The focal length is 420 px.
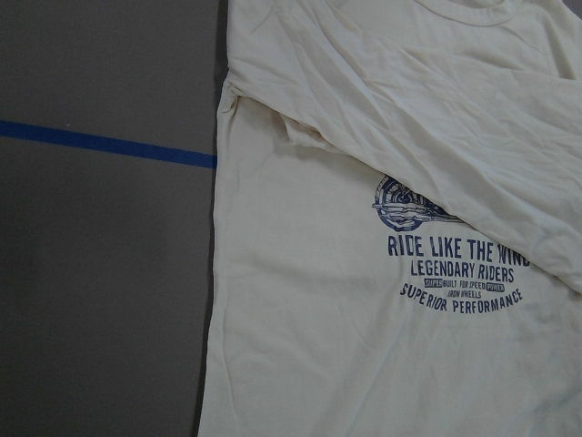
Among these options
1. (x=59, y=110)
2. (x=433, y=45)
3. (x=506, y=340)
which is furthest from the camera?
(x=433, y=45)

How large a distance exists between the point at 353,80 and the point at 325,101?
3.3 centimetres

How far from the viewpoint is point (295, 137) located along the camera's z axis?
322 millimetres

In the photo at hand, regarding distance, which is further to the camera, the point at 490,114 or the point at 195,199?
the point at 490,114

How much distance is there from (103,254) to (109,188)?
0.143ft

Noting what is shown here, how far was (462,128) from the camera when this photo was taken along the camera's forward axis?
1.265ft

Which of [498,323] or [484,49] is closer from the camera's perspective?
[498,323]

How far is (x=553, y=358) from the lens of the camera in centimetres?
37.8

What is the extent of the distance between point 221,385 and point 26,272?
140 millimetres

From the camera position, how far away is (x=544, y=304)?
1.269ft

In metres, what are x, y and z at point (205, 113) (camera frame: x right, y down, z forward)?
(-0.062, -0.078, 0.308)

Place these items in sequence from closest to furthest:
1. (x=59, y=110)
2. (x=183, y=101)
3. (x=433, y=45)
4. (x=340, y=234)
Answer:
(x=59, y=110)
(x=183, y=101)
(x=340, y=234)
(x=433, y=45)

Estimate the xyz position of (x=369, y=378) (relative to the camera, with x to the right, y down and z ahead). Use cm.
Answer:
(5.8, 11.7, 31.4)

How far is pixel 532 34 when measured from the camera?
44.3 cm

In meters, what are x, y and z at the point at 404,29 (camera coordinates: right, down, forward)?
(0.102, -0.174, 0.384)

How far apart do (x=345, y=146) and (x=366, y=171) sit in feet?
0.09

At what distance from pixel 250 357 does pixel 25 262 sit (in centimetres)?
15.3

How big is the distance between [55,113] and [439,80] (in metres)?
0.32

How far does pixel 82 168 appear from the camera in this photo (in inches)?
10.75

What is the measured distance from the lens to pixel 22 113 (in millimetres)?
266

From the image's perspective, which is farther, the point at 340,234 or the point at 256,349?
the point at 340,234

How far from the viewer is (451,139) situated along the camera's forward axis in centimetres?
37.9

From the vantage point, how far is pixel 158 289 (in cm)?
27.8
